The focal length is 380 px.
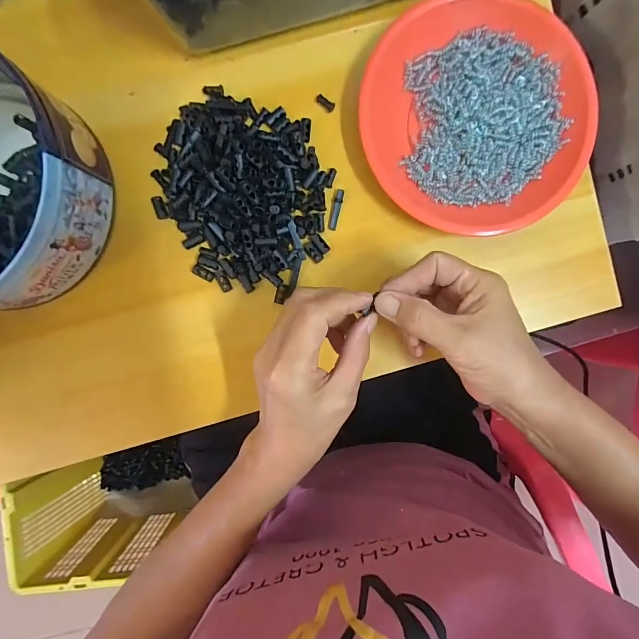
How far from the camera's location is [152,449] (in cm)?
86.0

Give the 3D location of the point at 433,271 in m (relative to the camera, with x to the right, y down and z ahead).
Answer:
(0.080, -0.034, 0.258)

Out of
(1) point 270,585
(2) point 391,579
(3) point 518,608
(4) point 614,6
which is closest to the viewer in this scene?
(3) point 518,608

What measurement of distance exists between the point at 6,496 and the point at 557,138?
903 mm

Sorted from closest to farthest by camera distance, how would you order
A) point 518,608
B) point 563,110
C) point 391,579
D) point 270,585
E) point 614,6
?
1. point 518,608
2. point 391,579
3. point 270,585
4. point 563,110
5. point 614,6

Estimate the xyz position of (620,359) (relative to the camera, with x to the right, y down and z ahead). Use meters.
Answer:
(0.472, 0.063, 0.560)

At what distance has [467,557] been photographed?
20.6cm

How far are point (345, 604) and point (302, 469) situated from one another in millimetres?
85

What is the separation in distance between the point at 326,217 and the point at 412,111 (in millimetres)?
120

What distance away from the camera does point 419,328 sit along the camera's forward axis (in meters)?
0.239

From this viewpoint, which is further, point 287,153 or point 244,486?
point 287,153

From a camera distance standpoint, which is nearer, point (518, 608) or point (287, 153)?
point (518, 608)

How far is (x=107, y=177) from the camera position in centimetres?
33.4

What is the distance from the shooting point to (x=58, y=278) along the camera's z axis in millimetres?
319

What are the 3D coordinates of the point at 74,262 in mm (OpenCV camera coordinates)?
(-194, -46, 320)

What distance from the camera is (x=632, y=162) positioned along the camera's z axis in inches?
16.19

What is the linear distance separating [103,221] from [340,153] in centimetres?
20.9

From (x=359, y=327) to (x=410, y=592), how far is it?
0.507 feet

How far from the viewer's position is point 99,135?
13.06 inches

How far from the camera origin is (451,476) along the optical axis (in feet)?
1.227

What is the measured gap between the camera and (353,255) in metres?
0.351

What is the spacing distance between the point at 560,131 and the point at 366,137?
0.170 m

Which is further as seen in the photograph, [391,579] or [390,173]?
[390,173]
